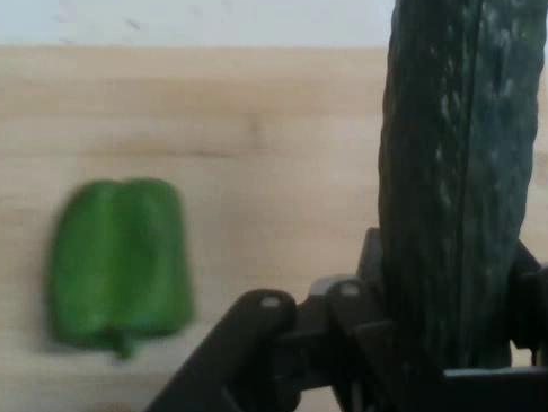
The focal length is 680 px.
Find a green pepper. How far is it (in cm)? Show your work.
Position in the image: (121, 263)
Endpoints: (45, 273), (188, 265)
Apparent span = √((188 - 45)² + (273 - 265)²) = 143 px
Physical span ≈ 6.5 cm
Distance = focal length × physical span / apparent span = 680 × 6.5 / 143 = 30.9 cm
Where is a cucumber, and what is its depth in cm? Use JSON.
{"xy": [463, 125], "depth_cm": 13.7}
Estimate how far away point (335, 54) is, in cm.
42.9
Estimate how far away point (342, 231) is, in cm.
39.5
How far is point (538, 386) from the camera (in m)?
0.11
